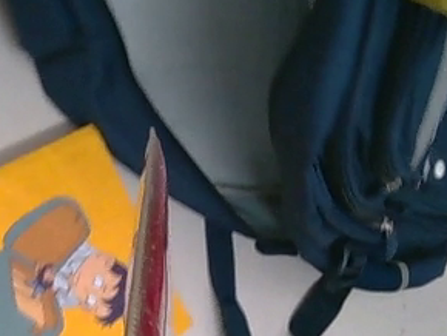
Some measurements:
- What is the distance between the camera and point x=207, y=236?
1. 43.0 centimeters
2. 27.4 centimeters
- 1.
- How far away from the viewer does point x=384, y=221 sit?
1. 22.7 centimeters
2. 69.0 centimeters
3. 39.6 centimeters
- 3.
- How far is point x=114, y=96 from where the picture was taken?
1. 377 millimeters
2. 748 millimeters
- 1.
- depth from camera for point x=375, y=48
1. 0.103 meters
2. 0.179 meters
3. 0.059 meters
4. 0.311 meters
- 4.
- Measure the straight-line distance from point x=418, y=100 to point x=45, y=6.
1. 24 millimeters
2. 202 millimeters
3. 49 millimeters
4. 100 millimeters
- 2.
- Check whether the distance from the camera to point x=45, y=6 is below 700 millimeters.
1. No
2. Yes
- 2.
